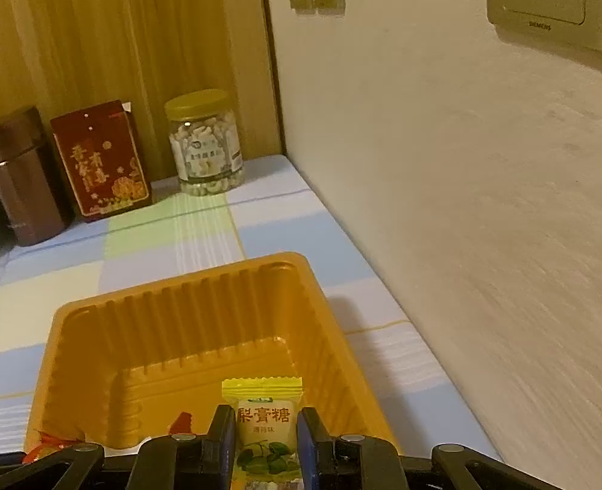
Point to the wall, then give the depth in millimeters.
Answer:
[538,254], 212 millimeters

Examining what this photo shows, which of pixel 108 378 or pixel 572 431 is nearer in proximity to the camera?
pixel 572 431

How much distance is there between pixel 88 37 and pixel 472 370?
0.659 meters

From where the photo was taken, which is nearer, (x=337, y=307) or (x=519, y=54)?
(x=519, y=54)

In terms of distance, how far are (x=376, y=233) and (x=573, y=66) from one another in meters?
0.297

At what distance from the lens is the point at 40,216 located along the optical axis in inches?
23.09

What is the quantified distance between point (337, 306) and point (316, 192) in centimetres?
25.6

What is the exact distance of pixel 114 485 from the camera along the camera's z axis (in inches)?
2.96

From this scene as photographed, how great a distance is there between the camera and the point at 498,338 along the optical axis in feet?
0.852

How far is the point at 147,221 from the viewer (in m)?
0.600

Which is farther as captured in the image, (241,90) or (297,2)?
(241,90)

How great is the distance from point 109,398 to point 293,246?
0.863 ft

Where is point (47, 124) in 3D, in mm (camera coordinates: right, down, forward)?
(-389, -204, 612)

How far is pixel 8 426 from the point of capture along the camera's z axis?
308 mm

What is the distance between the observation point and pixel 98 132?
0.564 metres

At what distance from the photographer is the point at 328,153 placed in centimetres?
54.3

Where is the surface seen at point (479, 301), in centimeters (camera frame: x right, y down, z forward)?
(11.7, 3.4, 27.7)

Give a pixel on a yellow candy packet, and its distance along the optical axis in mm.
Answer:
(263, 423), 132 mm

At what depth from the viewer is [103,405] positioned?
318mm
